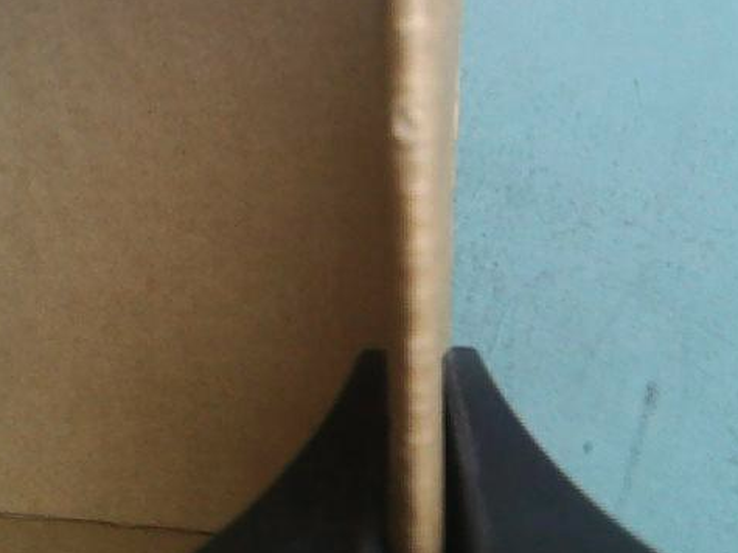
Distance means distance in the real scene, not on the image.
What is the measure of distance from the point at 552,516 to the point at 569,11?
13.26 inches

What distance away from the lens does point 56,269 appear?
174mm

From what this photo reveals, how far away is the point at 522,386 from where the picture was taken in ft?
1.124

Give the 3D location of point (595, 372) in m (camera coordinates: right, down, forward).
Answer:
(0.101, 0.042, 0.345)

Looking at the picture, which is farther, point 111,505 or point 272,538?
point 111,505

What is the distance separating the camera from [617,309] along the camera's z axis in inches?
13.72

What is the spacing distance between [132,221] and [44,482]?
0.067m

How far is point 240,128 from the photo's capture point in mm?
160

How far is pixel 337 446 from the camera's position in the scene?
3.59 inches

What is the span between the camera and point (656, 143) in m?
0.359

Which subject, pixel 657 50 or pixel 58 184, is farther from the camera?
pixel 657 50

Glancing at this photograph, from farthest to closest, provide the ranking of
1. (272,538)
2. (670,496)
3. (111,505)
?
1. (670,496)
2. (111,505)
3. (272,538)

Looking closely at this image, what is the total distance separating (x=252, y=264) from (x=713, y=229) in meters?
0.266

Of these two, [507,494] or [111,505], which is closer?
[507,494]

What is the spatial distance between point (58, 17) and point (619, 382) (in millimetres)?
275

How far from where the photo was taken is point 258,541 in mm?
73

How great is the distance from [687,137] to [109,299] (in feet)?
0.950

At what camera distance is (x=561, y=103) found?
360 mm

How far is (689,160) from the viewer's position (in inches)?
14.12

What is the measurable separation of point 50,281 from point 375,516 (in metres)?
0.122

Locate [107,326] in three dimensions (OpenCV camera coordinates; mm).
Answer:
(-58, 11, 176)

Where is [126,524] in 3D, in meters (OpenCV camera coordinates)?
(-0.056, 0.057, 0.190)

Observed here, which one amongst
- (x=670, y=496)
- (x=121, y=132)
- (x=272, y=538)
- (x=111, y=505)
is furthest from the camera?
(x=670, y=496)
